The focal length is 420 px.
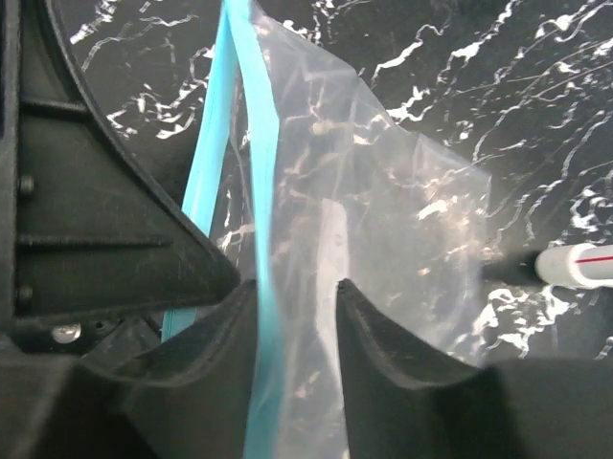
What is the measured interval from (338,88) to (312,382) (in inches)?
10.00

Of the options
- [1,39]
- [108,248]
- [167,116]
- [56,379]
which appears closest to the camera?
[56,379]

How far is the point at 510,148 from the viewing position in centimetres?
38.6

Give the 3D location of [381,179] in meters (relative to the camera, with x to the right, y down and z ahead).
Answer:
(0.066, -0.044, 0.366)

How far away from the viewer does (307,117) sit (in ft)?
1.20

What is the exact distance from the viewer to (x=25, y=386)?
0.03m

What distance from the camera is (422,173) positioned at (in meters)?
0.37

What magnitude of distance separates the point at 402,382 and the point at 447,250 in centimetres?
32.4

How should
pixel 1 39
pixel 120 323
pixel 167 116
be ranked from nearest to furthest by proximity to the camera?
pixel 1 39, pixel 120 323, pixel 167 116

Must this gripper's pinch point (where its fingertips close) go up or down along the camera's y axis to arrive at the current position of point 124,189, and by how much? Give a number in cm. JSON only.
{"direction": "up", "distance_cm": 3.4}

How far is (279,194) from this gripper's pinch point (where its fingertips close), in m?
0.21

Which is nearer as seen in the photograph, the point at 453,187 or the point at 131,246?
the point at 131,246

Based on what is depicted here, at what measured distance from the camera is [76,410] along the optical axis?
0.04m

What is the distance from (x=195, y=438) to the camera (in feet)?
0.21

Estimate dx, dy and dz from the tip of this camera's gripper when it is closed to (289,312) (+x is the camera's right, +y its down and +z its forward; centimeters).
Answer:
(-1.0, 4.8, 19.2)

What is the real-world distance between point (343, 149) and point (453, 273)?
144 mm

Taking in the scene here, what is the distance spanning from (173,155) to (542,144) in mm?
336

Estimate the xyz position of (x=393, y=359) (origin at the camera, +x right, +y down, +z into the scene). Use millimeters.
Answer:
(17, 25, 80)

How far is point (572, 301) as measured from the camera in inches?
14.68

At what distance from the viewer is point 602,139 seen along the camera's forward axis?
0.40 m

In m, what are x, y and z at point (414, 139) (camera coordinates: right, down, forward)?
(0.097, -0.081, 0.375)

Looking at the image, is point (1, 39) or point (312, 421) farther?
point (312, 421)

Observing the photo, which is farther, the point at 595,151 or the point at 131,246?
the point at 595,151

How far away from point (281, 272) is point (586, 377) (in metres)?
0.31

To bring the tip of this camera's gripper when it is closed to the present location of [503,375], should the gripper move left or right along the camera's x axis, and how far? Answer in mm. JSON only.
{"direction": "right", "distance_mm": 21}

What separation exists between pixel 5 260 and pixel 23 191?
2.1 cm

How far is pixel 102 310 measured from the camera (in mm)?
126
